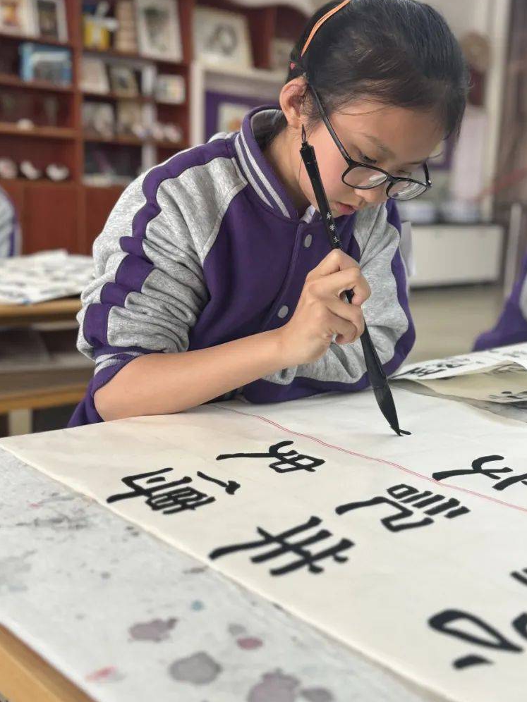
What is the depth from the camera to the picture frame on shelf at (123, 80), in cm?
479.5
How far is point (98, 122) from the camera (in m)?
4.750
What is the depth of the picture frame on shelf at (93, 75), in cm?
466.0
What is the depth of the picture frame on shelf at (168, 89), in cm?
496.9
